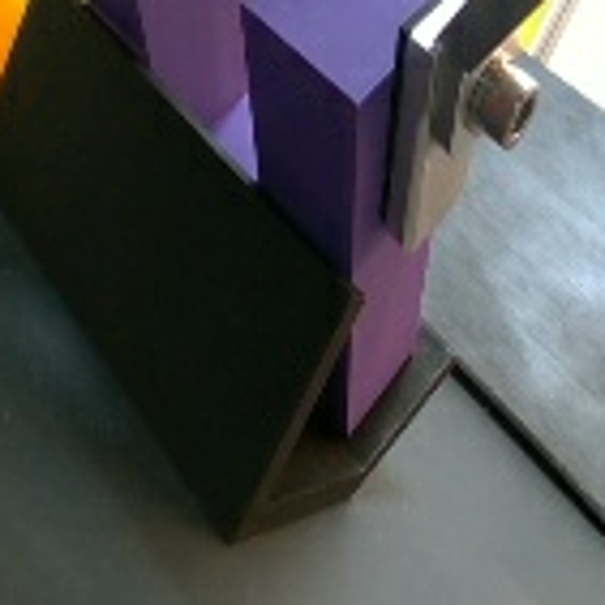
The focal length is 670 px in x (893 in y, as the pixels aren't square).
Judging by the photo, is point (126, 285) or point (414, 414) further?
point (414, 414)

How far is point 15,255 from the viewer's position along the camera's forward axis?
0.576ft

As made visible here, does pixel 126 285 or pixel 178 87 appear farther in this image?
pixel 178 87

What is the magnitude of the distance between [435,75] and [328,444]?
0.095 metres

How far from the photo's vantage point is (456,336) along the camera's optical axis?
364mm

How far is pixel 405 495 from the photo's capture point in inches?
8.48

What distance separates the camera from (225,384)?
0.146m

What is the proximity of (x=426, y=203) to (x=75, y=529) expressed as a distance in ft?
0.258

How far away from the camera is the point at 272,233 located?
14.1 centimetres

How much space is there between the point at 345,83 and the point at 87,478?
0.245 feet

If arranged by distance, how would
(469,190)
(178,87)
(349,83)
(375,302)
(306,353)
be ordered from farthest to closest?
(469,190), (178,87), (375,302), (306,353), (349,83)

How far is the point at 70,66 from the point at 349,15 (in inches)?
3.42

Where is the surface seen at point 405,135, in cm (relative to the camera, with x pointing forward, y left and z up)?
(11.9, -1.8, 2.2)

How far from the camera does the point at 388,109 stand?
12.2 cm

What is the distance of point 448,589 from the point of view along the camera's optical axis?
18.8 cm

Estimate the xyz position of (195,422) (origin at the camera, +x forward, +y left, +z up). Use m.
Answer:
(0.150, 0.024, -0.020)

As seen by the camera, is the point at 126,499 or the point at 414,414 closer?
the point at 126,499

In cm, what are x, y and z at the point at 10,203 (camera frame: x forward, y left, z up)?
(18.6, 8.0, 2.1)

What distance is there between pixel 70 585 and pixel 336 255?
6.7cm

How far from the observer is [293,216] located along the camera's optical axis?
0.143 m

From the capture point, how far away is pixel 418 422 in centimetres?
27.2

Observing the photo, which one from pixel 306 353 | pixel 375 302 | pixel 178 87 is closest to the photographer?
pixel 306 353

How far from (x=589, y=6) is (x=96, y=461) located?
554 millimetres
